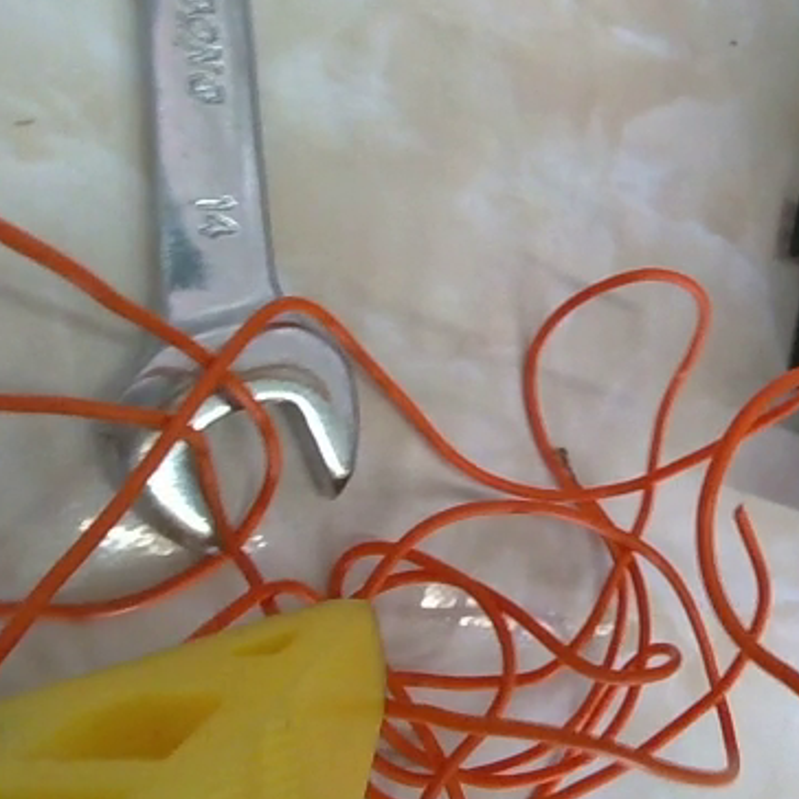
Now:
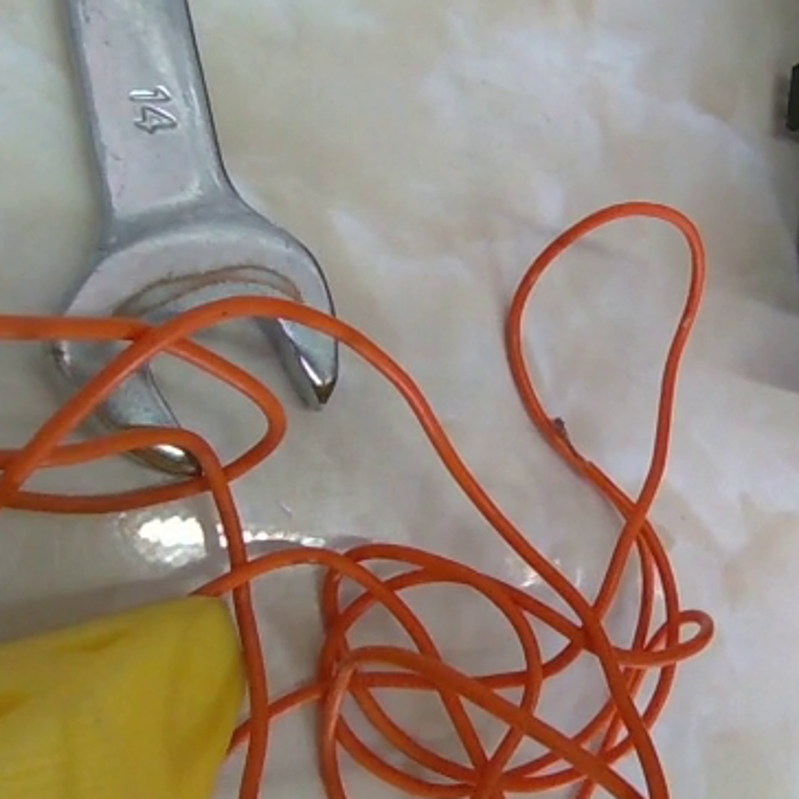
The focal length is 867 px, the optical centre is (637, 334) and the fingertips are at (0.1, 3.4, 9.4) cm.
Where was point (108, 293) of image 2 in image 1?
[159, 386]
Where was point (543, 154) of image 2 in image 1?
[561, 265]
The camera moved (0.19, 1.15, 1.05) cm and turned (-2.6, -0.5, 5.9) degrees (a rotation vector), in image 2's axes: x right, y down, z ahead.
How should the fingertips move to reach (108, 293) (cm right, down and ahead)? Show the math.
Same point in image 1: (159, 386)
Lens distortion: small
Without the rotation = (159, 386) rotated by (2.6, 0.5, -5.9) degrees = (176, 395)
Parallax in y = 395 - 293 = 102 px
Pixels from centre = 395 - 334 = 61 px
Depth = (focal length * move down - pixels from centre * move ahead) / parallax = (867 * 1.15 - 61 * 1.05) / 102 = (997.05 - 64.05) / 102 = 933 / 102 = 9.1 cm
Right of the camera = (x - centre x) * depth / focal length = (108 - 637) * 9.1 / 867 = -5.6 cm
Down from the camera = (y - centre y) * depth / focal length = (293 - 334) * 9.1 / 867 = -0.4 cm
From the fingertips = (right, down, depth) - fingertips = (-5.6, -0.4, 9.1) - (0.1, 3.4, 9.4) = (-5.7, -3.8, -0.3) cm
If I closed now, would that point be between the fingertips? no
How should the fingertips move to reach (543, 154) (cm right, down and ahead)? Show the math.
Same point in image 1: (561, 265)
Lens distortion: small
Without the rotation = (561, 265) rotated by (2.6, 0.5, -5.9) degrees = (560, 233)
Parallax in y = 233 - 154 = 79 px
Pixels from centre = 233 - 334 = -101 px
Depth = (focal length * move down - pixels from centre * move ahead) / parallax = (867 * 1.15 - (-101) * 1.05) / 79 = (997.05 - (-106.05)) / 79 = 1103.1 / 79 = 14.0 cm
Right of the camera = (x - centre x) * depth / focal length = (543 - 637) * 14.0 / 867 = -1.5 cm
Down from the camera = (y - centre y) * depth / focal length = (154 - 334) * 14.0 / 867 = -2.9 cm
From the fingertips = (right, down, depth) - fingertips = (-1.5, -2.9, 14.0) - (0.1, 3.4, 9.4) = (-1.6, -6.3, 4.6) cm
If I closed now, would that point be between the fingertips? no
